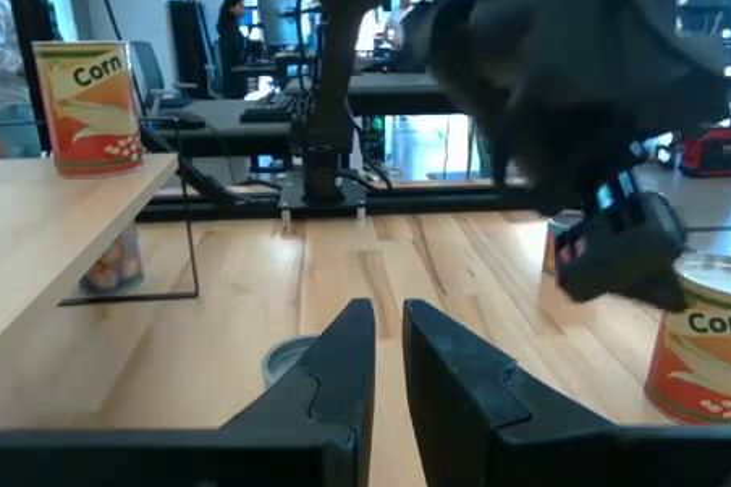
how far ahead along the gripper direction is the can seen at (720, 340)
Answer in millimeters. 180mm
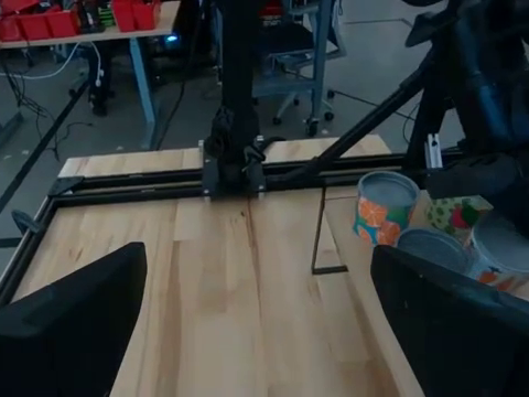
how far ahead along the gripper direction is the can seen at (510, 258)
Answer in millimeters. 187mm
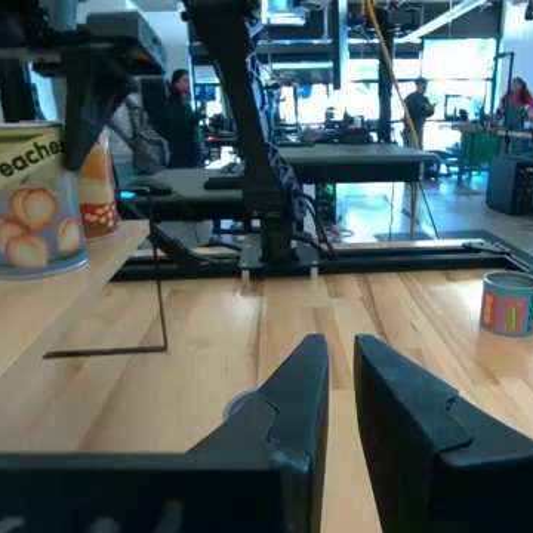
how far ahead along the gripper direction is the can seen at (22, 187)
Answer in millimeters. 204mm
